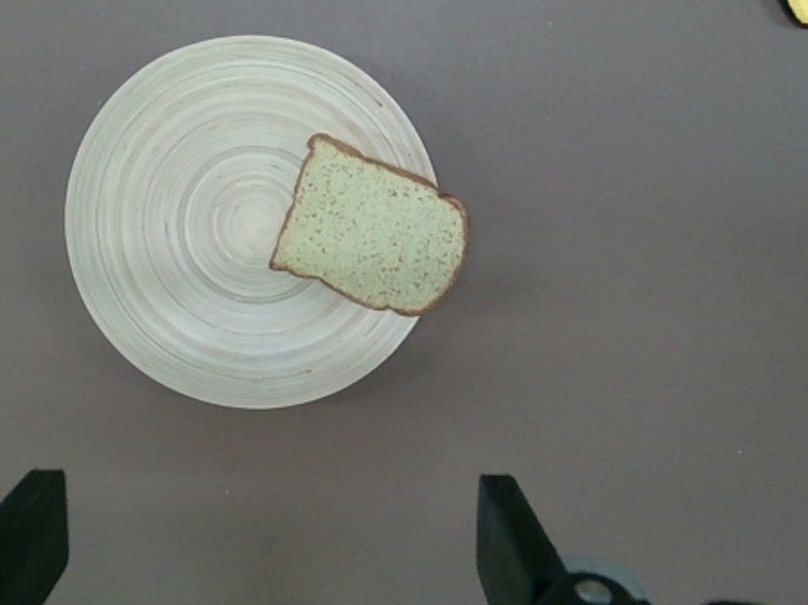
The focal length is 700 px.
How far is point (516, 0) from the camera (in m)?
0.56
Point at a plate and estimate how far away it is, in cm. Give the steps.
Location: (189, 162)
Edge pixels: (223, 405), (268, 38)
Size in pixels = √((268 − 223)² + (405 − 38)²) = 370 px
True size ≈ 29.8 cm
Distance from the camera = focal length × true size ÷ size in pixels = 700 × 29.8 ÷ 370 = 56.4 cm
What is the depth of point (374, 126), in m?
0.54
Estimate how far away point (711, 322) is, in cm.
59.6
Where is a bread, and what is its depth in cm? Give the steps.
Location: (372, 230)
Edge pixels: (293, 199), (460, 266)
Size in pixels = √((460 − 293)² + (266 − 199)²) = 180 px
True size ≈ 14.0 cm
Distance from the camera = focal length × true size ÷ size in pixels = 700 × 14.0 ÷ 180 = 54.4 cm
